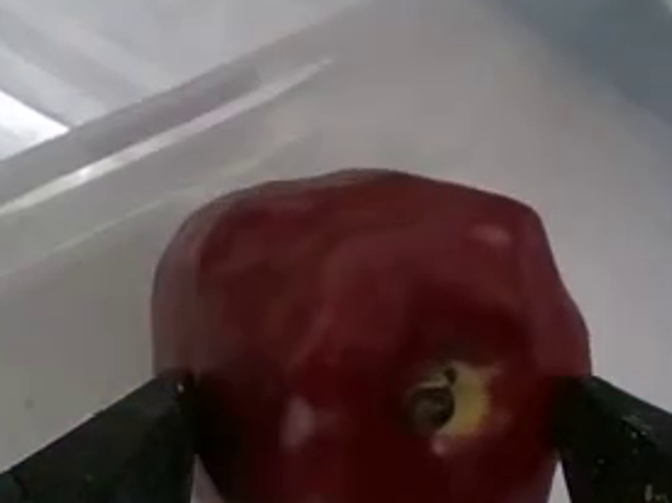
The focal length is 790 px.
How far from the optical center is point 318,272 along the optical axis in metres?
0.100

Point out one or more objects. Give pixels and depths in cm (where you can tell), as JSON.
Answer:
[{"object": "red apple", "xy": [367, 372], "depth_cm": 9.7}, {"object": "clear plastic tray", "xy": [543, 50]}]

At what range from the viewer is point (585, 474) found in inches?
3.85

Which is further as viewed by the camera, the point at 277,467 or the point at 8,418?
the point at 8,418

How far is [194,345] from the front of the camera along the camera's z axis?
0.108 metres

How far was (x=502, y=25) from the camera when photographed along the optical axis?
0.649 ft

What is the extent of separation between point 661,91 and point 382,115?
2.85 inches

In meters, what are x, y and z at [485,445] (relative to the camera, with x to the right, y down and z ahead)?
(0.019, 0.025, 0.101)

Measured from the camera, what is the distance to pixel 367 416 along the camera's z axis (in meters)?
0.097

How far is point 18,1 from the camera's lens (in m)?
0.173

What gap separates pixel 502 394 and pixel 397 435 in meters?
0.015

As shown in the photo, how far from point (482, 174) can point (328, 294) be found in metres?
0.108

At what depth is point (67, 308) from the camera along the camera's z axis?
173 mm

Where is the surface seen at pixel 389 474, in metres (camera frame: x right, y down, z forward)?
(0.007, 0.028, 0.097)

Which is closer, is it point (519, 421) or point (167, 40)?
point (519, 421)

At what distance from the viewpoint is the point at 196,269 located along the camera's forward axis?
0.112 m

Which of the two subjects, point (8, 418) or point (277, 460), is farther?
point (8, 418)
